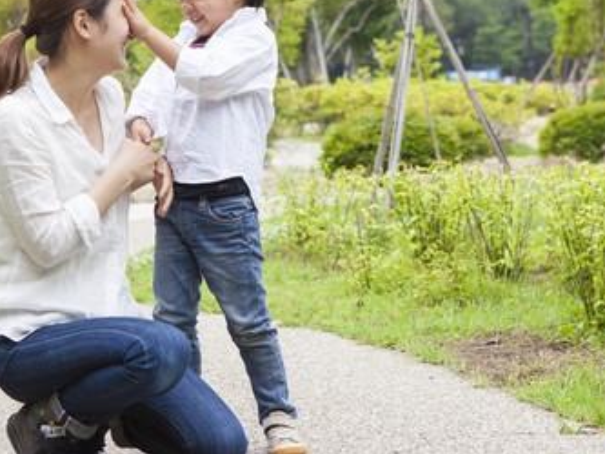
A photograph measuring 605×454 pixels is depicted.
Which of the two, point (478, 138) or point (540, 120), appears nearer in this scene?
point (478, 138)

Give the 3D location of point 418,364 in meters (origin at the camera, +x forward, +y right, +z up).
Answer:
(4.33, 0.43, -0.51)

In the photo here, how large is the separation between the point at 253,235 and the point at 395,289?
2.73 meters

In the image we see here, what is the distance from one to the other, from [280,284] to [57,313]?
11.7 feet

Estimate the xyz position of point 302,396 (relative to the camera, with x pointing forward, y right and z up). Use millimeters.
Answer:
(3859, -1, -562)

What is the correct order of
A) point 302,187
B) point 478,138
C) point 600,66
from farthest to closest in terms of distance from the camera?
point 600,66 → point 478,138 → point 302,187

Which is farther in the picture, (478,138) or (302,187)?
(478,138)

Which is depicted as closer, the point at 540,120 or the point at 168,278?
the point at 168,278

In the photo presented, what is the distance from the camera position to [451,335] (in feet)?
15.4

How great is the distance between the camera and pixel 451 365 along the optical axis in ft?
13.9

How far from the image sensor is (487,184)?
5617 mm

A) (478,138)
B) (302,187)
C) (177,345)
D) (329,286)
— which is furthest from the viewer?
(478,138)

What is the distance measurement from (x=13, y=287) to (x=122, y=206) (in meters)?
0.34

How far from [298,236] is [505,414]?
3.71 meters

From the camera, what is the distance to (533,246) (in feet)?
18.7

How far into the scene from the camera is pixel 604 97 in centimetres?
2148

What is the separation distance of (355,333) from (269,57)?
2.19 metres

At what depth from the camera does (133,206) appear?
11.9 metres

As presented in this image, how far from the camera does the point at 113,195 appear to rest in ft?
8.85

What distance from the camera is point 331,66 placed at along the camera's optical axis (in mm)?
41362

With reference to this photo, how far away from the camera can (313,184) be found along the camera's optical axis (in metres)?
7.11

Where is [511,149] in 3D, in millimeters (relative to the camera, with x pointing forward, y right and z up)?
(17046, 3061, 1136)

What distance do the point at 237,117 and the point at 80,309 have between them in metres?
0.63
